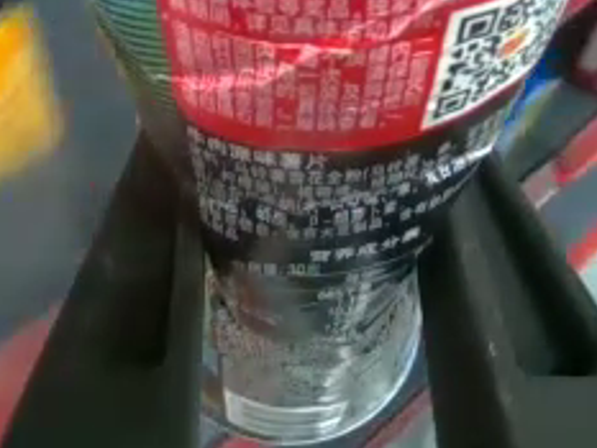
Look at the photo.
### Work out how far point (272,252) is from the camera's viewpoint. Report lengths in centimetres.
8.9 centimetres

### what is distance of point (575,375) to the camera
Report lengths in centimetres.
8.7 centimetres

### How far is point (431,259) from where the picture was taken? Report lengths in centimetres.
10.2 centimetres

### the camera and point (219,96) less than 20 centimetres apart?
yes

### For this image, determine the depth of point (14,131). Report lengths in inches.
12.1 inches

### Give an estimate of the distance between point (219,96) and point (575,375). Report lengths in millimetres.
46 millimetres

